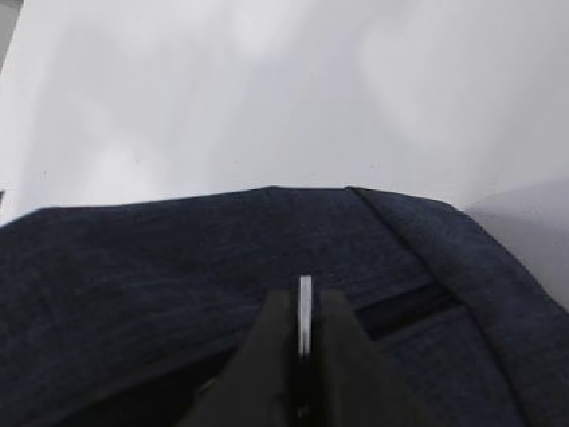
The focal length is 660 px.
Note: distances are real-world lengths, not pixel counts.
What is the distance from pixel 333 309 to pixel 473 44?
19.0 cm

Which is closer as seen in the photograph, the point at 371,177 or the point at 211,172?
the point at 371,177

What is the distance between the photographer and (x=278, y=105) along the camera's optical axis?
0.360 metres

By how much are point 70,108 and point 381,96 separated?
0.381 meters

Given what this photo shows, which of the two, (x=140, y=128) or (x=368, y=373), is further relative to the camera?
(x=140, y=128)

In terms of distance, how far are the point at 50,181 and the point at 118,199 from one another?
0.146 m

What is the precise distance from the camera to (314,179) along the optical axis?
12.96 inches

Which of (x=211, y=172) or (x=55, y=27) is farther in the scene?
(x=55, y=27)

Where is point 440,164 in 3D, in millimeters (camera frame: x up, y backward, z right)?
(20, -269, 64)

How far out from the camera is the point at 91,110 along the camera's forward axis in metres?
0.558

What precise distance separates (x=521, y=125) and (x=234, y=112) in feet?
0.636

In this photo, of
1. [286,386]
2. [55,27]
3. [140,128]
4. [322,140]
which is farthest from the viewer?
[55,27]

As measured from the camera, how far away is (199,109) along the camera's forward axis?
0.424m

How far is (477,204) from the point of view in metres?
0.253

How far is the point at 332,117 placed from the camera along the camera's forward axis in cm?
32.4

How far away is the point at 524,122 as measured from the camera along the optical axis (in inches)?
9.49

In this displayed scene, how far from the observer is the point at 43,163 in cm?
63.0

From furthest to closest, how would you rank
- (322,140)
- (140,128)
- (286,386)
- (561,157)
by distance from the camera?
1. (140,128)
2. (322,140)
3. (561,157)
4. (286,386)

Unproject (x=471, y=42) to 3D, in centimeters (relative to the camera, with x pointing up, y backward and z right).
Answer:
(6.9, -26.4, 7.6)

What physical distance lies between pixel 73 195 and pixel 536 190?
0.427m

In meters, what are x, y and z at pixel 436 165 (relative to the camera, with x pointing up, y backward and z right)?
(0.020, -0.271, 0.063)

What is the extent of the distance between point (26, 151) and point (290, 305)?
628 mm

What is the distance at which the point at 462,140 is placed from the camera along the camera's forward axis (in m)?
0.262
